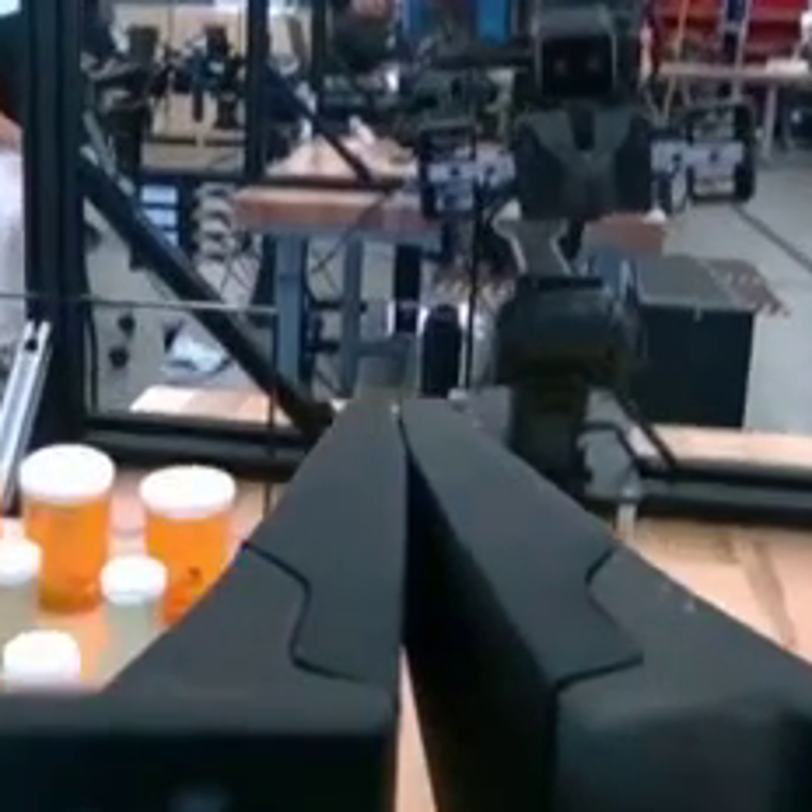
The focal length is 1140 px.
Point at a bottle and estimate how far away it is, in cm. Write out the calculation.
Location: (64, 530)
Edges: (68, 446), (68, 610)
Size in the image = 610 - 446 = 164 px
Actual size ≈ 8.0 cm
Depth = focal length · actual size / size in the image = 1140 · 8.0 / 164 = 55.6 cm
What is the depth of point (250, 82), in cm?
282.0
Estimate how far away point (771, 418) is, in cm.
327.0
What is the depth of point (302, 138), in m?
2.941
